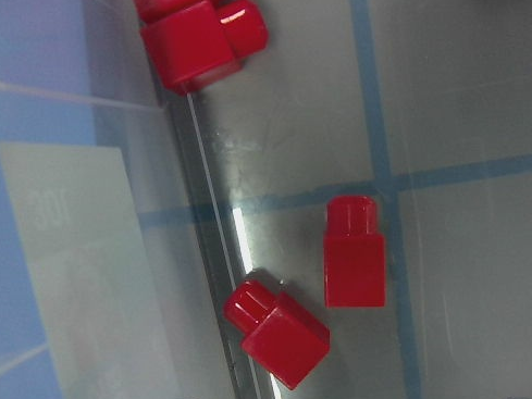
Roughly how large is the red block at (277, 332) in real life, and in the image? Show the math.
Physical size ≈ 5.6 cm
Edges: (233, 294), (315, 364)
Apparent size = √((315 − 233)² + (364 − 294)²) = 108 px
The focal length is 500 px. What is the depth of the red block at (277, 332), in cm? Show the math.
Distance from the camera = focal length × physical size ÷ apparent size = 500 × 5.6 ÷ 108 = 25.9 cm
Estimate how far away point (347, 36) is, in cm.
27.5
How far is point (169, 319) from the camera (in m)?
0.235
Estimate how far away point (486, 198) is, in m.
0.287
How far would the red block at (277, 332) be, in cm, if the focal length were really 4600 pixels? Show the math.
Distance from the camera = focal length × physical size ÷ apparent size = 4600 × 5.6 ÷ 108 = 238.5 cm
